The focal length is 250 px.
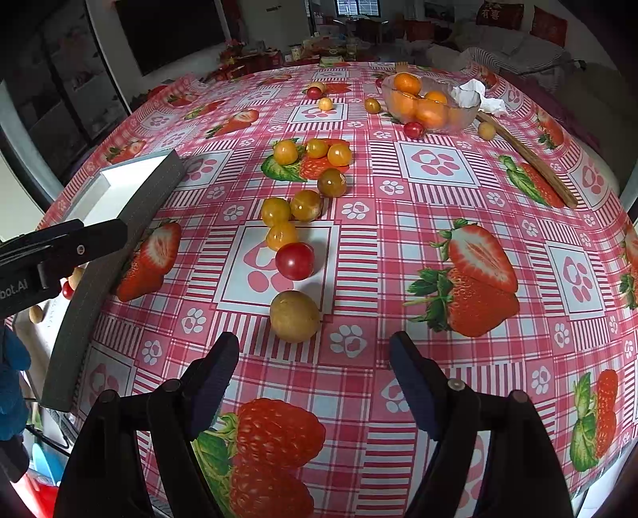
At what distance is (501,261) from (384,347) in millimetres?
106

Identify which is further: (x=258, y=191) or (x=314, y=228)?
(x=258, y=191)

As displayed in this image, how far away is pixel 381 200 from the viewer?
0.17 m

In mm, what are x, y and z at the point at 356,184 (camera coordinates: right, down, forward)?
(35, -70, 186)

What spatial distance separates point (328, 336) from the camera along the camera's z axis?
0.13 meters

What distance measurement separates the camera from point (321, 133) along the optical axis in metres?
0.24

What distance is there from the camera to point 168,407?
0.189 ft

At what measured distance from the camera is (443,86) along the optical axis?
0.23 metres

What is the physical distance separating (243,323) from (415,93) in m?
0.32

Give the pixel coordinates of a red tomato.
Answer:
(295,261)

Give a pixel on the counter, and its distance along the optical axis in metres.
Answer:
(398, 238), 0.154 metres

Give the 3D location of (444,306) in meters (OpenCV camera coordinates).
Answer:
(0.076, 0.020, 0.126)

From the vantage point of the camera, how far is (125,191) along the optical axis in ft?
0.82

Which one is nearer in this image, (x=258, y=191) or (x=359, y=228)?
(x=359, y=228)

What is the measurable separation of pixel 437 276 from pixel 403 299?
28 millimetres

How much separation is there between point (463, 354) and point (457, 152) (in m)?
0.21

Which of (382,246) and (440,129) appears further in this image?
(440,129)

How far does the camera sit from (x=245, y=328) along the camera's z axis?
0.446 feet

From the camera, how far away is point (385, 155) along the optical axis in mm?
204
